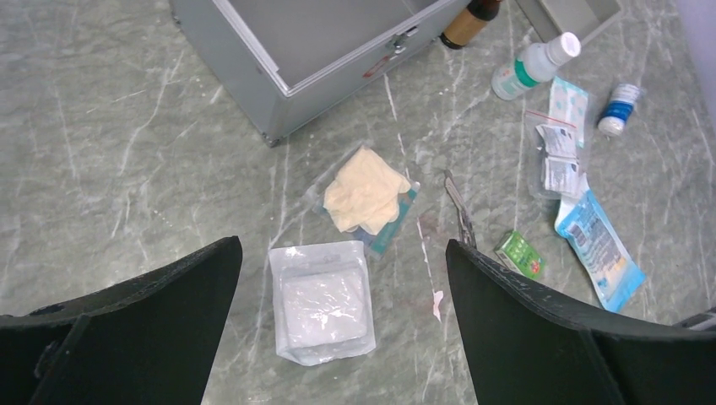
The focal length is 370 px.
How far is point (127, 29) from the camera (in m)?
0.339
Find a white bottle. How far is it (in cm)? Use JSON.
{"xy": [533, 67], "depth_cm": 41.2}
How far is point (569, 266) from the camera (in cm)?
46.5
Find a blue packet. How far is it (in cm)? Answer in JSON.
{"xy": [583, 225], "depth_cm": 46.1}
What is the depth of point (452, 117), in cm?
44.2
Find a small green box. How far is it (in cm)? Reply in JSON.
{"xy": [518, 255], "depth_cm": 41.7}
